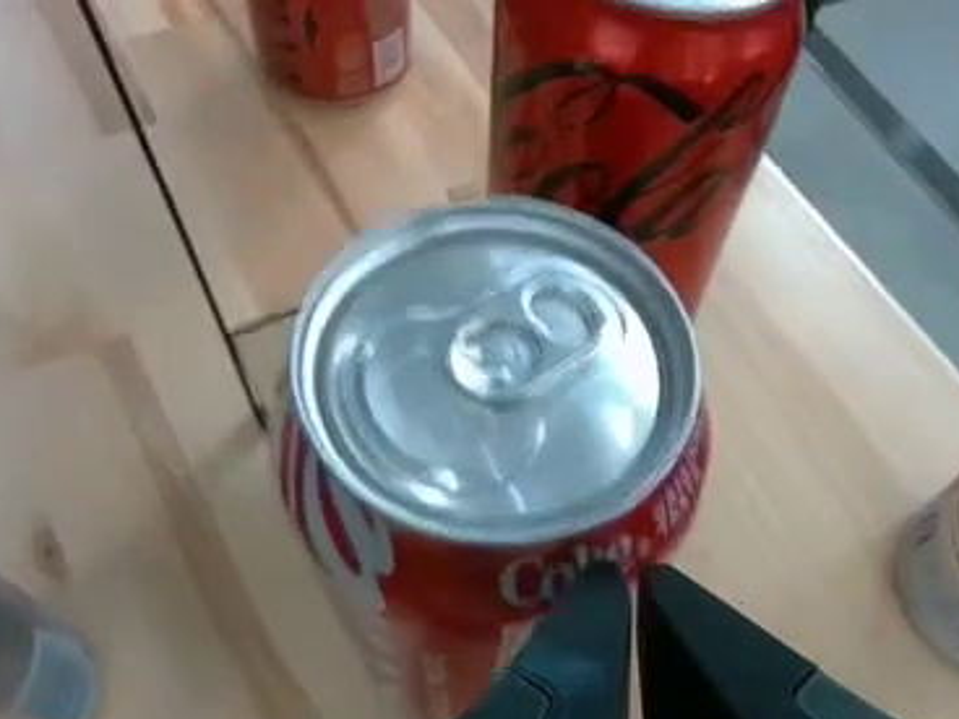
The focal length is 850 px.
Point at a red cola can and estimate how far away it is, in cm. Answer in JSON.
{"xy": [639, 82], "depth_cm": 16.0}
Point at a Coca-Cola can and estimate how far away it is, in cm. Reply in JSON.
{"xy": [496, 444], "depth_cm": 10.7}
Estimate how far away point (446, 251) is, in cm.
11.9
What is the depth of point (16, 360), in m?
0.291
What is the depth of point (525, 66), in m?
0.169
